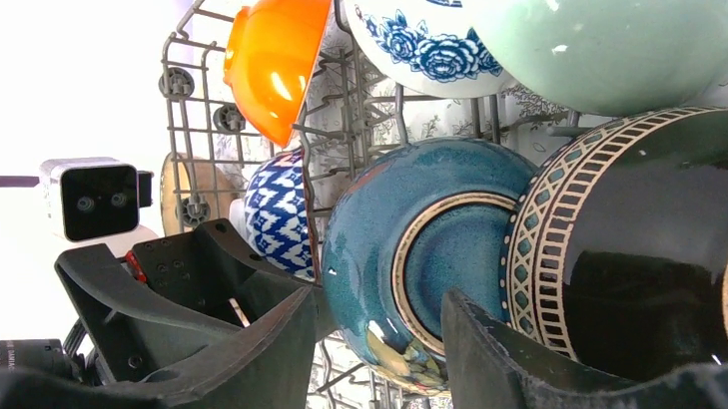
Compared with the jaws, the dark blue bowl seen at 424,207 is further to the right in the image.
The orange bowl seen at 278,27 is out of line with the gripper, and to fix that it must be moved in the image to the right.
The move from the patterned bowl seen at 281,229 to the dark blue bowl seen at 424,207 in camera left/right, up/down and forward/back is 79 millimeters to the right, 4 millimeters up and 120 millimeters back.
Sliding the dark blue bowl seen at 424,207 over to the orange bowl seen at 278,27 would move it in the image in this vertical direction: up.
